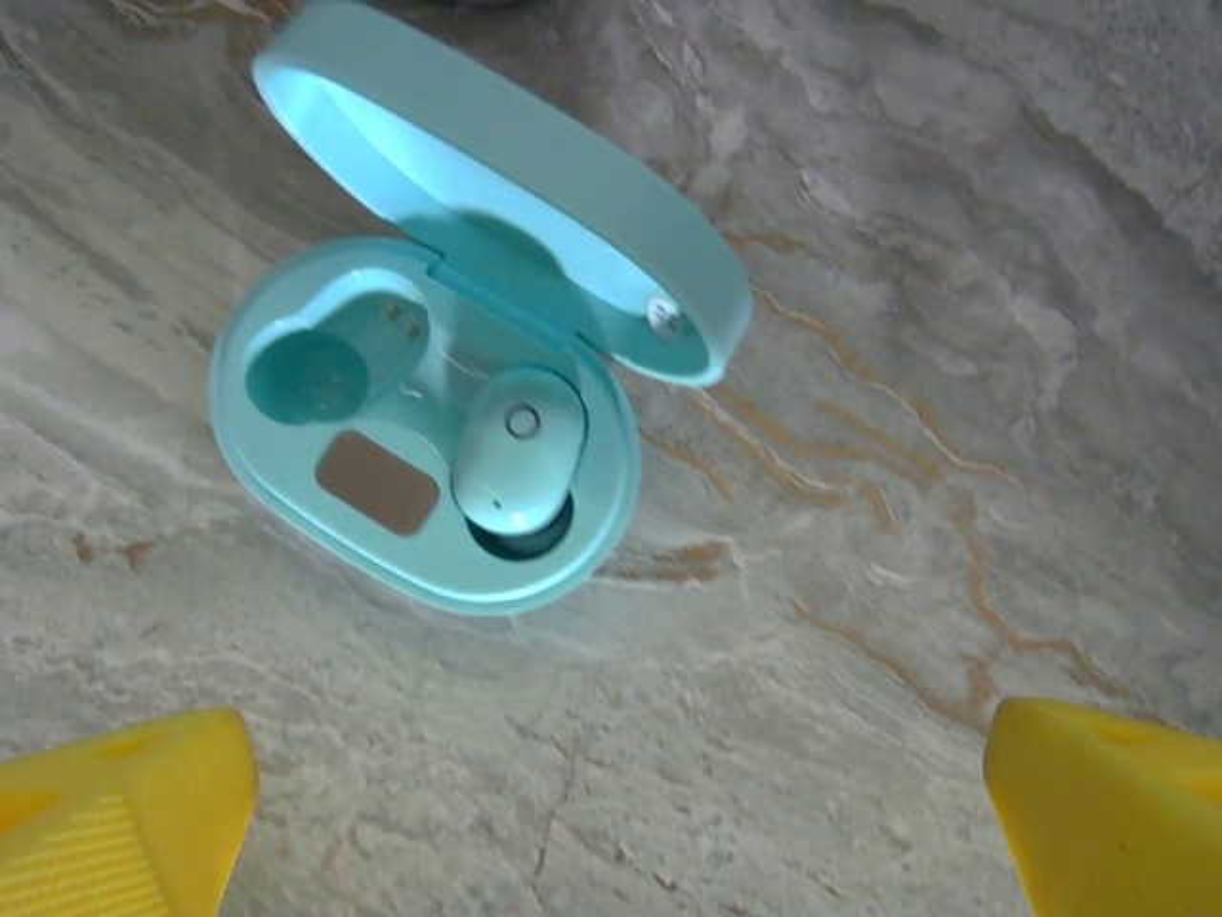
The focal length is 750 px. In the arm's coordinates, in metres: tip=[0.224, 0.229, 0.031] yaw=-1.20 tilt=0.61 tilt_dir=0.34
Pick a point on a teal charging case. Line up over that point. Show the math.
Teal charging case: at (545, 253)
Where the gripper would land: (619, 718)
Error right in the picture ≈ -0.008 m
Error up in the picture ≈ 0.062 m
Picture right, in the arm's axes = (cos(yaw), sin(yaw)) = (cos(-1.20), sin(-1.20)) = (0.362, -0.932)
Picture up, in the arm's axes = (-sin(yaw), cos(yaw)) = (0.932, 0.362)
Move = error right · picture right + error up · picture up = -0.008 · (0.362, -0.932) + 0.062 · (0.932, 0.362) = (0.055, 0.030) m
Target = tip + move = (0.224, 0.229) + (0.055, 0.030) = (0.279, 0.259) m
Distance to move = √(0.055² + 0.030²) = 0.063 m
Lined up before the move (within 0.02 m)? 0.063 ≥ 0.02, so no
